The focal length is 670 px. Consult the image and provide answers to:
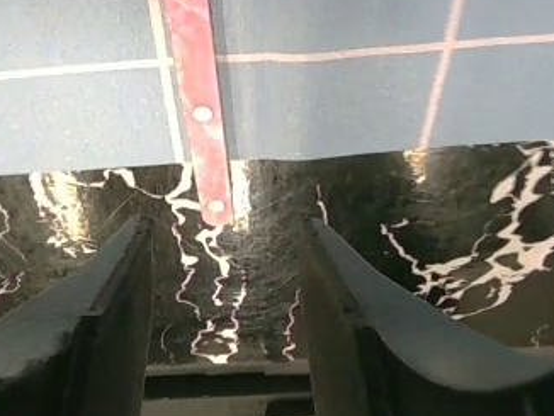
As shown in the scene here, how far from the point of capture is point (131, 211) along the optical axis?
0.809ft

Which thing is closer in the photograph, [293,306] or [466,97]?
[466,97]

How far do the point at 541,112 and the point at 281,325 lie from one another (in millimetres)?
163

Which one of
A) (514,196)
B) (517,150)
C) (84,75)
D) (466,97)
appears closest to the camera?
(84,75)

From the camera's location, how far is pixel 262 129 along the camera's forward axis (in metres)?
0.215

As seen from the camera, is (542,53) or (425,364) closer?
(425,364)

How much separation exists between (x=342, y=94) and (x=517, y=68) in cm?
5.3

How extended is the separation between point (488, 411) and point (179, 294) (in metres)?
0.259

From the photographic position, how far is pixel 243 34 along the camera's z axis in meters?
0.183

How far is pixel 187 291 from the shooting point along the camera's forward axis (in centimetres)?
29.7

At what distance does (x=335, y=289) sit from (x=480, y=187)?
0.162 meters

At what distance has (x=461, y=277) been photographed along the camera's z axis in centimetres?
30.6

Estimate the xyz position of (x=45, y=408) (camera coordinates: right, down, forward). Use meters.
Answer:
(-0.023, 0.020, 0.067)

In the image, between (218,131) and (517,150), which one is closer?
(218,131)

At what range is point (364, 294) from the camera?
0.102 metres

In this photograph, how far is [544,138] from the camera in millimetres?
232

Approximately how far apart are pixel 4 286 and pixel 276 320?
0.412 ft

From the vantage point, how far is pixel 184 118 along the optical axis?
20.8cm

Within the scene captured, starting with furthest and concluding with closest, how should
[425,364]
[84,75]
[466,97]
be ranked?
[466,97] → [84,75] → [425,364]

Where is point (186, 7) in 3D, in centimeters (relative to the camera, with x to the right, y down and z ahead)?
(-2.3, -5.1, 16.6)

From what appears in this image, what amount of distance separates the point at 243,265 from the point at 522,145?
119mm

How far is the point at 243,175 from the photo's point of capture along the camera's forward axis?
0.771 ft

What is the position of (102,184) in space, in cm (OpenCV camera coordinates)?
(-6.2, -0.8, 23.2)
